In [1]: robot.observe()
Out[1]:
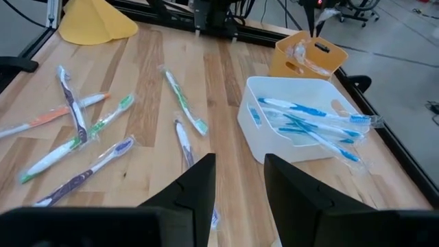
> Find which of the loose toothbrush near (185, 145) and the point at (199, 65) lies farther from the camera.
the point at (199, 65)
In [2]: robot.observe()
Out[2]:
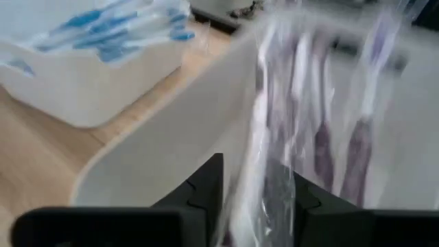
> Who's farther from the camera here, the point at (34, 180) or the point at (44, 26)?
the point at (44, 26)
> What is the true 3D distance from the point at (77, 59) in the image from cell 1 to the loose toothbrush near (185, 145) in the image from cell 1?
28.5 cm
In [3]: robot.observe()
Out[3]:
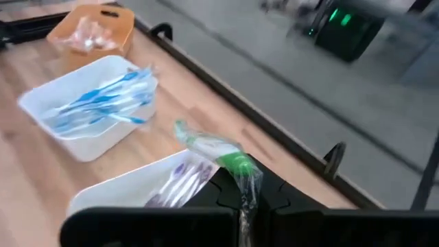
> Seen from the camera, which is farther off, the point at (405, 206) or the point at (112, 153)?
the point at (405, 206)
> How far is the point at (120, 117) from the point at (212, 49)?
217.9 cm
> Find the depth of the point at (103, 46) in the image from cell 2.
23.7 cm
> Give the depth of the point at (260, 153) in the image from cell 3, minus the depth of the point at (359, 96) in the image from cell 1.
-11.1 cm
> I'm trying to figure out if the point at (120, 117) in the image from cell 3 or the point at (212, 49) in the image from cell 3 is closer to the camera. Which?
the point at (120, 117) in the image from cell 3
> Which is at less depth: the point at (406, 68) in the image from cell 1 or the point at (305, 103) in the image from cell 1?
the point at (305, 103) in the image from cell 1
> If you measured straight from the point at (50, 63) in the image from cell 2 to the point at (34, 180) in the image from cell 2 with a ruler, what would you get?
9.0 cm
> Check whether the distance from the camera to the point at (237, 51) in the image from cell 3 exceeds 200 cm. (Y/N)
Y
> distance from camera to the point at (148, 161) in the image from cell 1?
32.0 cm
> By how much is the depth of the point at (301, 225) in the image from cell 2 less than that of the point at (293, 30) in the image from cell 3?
299.4 cm
